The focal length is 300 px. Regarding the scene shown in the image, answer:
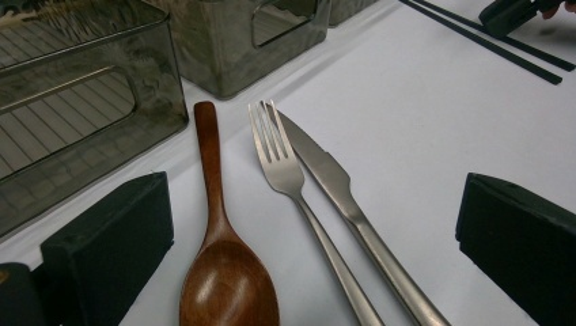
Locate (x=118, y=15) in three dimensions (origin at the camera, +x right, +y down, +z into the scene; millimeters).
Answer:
(-114, -100, 197)

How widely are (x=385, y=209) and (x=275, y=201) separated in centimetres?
6.7

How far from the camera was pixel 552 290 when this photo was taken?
0.201 feet

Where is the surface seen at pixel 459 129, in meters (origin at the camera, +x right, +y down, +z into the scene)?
(0.135, -0.026, 0.230)

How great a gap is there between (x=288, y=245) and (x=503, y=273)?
0.105 meters

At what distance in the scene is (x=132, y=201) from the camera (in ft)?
0.228

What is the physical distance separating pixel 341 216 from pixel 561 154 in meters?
0.182

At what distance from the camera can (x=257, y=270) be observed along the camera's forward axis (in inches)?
5.46

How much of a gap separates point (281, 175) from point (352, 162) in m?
0.050

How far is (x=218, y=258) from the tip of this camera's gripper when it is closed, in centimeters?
6.2

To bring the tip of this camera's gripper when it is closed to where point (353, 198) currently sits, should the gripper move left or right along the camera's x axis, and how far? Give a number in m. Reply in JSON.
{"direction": "right", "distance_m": 0.031}

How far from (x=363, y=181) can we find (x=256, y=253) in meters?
0.083

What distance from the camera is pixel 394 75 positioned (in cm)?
27.5

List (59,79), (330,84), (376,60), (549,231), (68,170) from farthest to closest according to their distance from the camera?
(376,60)
(330,84)
(68,170)
(59,79)
(549,231)

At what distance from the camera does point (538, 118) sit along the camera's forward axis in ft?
0.801

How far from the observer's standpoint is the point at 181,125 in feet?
0.685

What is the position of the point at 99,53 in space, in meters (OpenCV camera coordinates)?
(-0.091, -0.053, 0.142)

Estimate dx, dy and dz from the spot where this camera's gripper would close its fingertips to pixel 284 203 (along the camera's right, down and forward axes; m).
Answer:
(-0.012, 0.017, 0.065)

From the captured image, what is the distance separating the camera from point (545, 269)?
2.45 inches

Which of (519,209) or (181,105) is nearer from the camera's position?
(519,209)

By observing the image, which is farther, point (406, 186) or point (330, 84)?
point (330, 84)

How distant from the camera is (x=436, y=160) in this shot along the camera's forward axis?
20.7 cm

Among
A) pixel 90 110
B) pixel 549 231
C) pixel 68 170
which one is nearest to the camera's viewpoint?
pixel 549 231

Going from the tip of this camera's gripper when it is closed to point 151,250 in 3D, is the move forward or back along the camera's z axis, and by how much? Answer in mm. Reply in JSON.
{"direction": "back", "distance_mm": 36}

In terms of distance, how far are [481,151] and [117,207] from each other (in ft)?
0.772

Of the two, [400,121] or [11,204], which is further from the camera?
[400,121]

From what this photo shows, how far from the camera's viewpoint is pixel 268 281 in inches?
5.39
